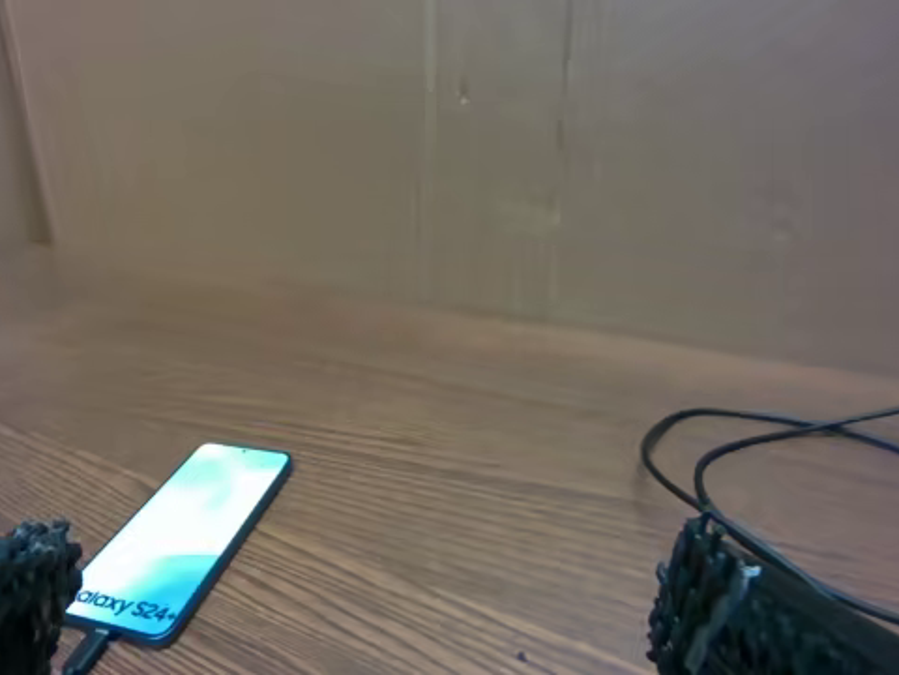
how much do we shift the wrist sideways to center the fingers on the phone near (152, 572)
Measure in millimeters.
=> 125 mm to the left, roughly.
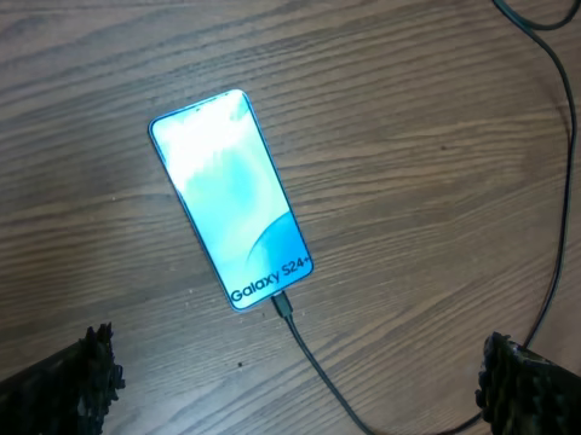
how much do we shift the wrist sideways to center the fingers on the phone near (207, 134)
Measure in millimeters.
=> 68 mm to the left, roughly.
